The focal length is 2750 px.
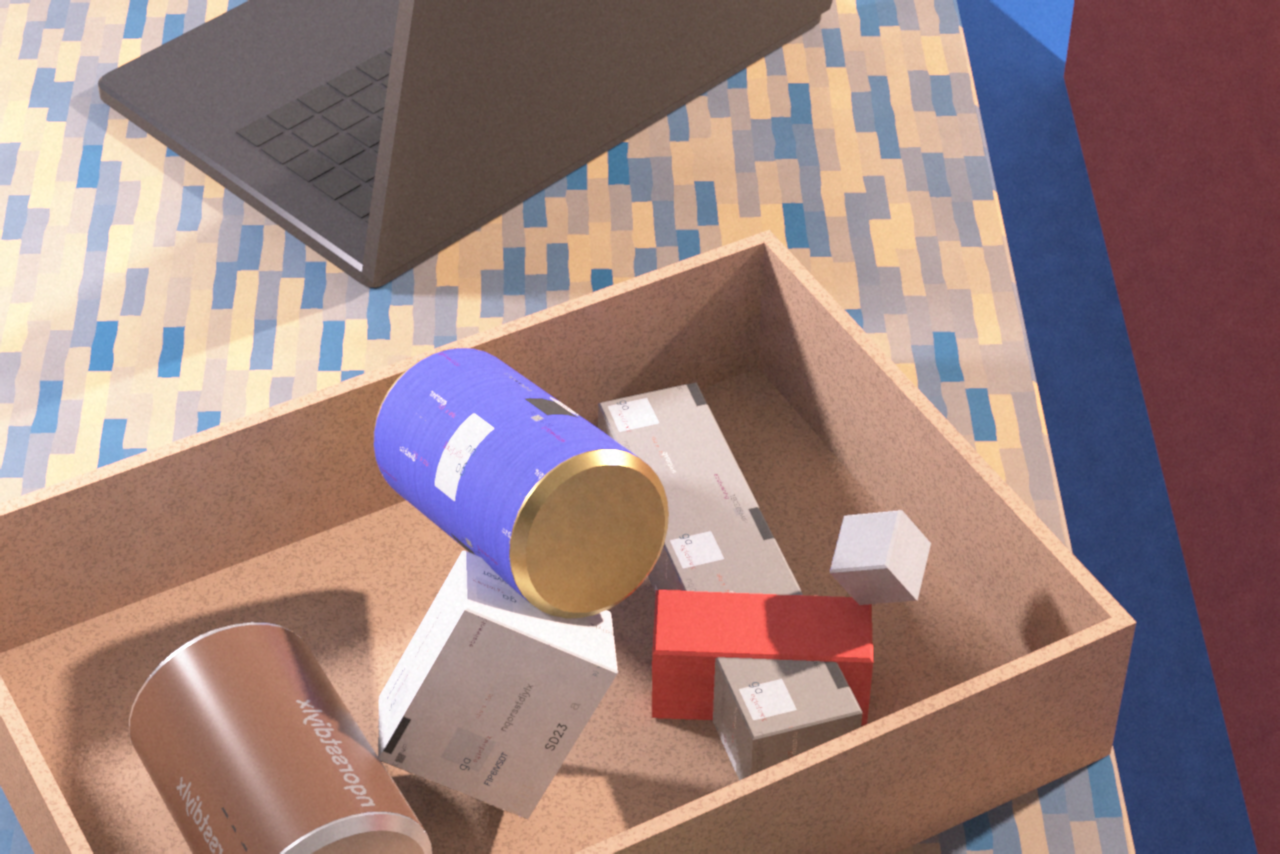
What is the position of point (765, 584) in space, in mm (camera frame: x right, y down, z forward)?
(49, 61, 1072)

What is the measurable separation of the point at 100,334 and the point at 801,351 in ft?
1.043

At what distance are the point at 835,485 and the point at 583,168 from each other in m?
0.246

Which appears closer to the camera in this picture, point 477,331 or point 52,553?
point 52,553

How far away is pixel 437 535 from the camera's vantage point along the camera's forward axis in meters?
1.143

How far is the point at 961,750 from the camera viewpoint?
100.7 centimetres

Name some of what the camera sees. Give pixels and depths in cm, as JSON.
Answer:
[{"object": "block", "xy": [752, 635], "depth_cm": 105.1}, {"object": "laptop", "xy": [447, 110], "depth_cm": 119.4}]

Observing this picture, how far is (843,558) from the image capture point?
3.433 feet

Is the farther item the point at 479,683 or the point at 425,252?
the point at 425,252

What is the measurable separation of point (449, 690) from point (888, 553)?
175 millimetres

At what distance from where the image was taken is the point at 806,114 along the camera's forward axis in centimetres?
136.1

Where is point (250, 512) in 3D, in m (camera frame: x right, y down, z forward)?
(-0.158, 0.035, 1.116)

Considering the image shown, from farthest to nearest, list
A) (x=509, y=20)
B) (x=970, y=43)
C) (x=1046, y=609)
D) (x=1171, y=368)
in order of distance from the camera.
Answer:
(x=970, y=43)
(x=1171, y=368)
(x=509, y=20)
(x=1046, y=609)

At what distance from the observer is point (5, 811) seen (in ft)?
3.410

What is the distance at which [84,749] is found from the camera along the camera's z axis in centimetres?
105.8

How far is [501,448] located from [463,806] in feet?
0.462

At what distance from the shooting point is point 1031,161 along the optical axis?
284.8cm

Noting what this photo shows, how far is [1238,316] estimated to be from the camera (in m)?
2.225
